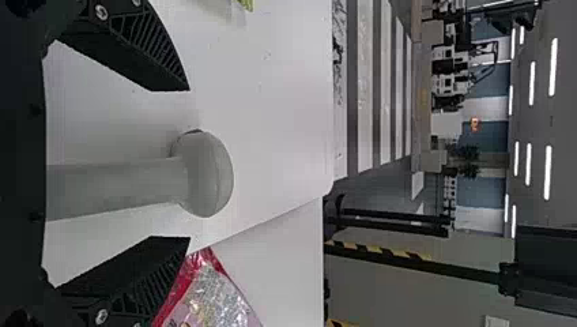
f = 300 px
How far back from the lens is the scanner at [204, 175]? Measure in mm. 214 mm
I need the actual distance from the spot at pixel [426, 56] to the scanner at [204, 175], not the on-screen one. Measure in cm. 767.9 cm
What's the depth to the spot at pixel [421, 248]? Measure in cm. 218.6 cm
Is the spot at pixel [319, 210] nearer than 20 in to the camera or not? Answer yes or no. No
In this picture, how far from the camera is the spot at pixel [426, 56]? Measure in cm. 678.0 cm
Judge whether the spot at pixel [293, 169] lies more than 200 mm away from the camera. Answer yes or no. Yes
